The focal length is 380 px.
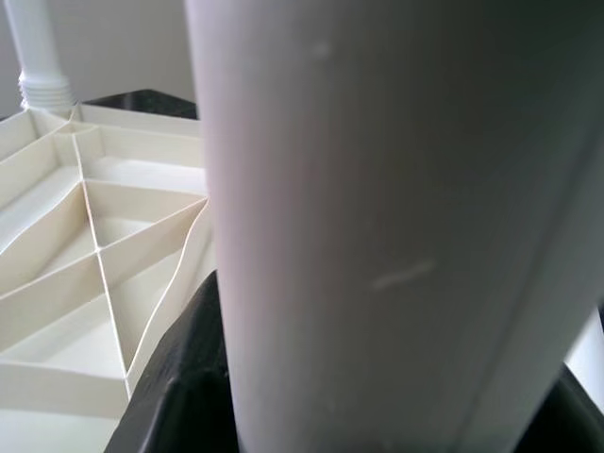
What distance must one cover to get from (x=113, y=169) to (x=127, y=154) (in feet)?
0.078

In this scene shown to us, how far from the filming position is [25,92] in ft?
1.153

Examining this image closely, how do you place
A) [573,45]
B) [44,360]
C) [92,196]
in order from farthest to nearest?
[92,196]
[44,360]
[573,45]

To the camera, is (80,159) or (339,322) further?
(80,159)

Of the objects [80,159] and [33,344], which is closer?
[33,344]

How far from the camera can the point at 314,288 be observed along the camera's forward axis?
51 mm

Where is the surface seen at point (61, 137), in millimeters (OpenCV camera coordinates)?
(-219, -77, 347)

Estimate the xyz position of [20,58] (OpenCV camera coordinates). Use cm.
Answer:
(-25.5, -14.7, 34.5)

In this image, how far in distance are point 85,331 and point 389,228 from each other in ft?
0.709

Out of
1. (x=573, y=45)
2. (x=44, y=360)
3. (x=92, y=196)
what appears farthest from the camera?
(x=92, y=196)

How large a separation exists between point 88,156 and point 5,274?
0.159 metres

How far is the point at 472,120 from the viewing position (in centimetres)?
4.0

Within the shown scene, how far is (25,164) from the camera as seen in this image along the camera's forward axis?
33.0 cm

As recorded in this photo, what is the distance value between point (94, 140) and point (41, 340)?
0.217 meters

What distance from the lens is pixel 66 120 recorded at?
363 millimetres

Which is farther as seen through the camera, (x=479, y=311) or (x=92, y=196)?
(x=92, y=196)

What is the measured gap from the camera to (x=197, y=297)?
7.5cm

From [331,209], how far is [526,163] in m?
0.022

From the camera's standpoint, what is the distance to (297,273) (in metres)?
0.051

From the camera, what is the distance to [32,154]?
336mm

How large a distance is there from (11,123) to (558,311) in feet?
1.434

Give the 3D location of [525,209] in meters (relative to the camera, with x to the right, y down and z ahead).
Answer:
(0.026, -0.001, 0.045)

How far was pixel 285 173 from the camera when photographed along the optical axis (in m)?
0.048
